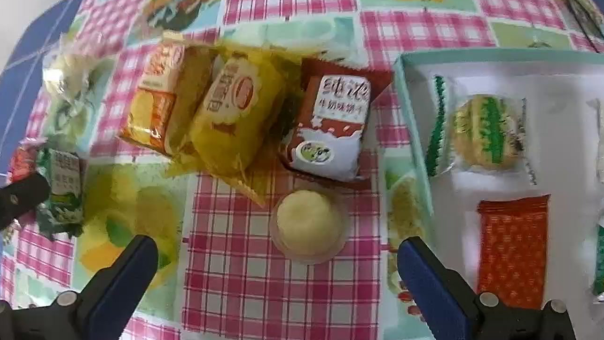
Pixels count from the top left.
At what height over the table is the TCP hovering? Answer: ~43mm
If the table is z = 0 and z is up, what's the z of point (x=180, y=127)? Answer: ~17mm
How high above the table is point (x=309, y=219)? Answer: ~34mm
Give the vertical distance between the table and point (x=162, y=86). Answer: ~32mm
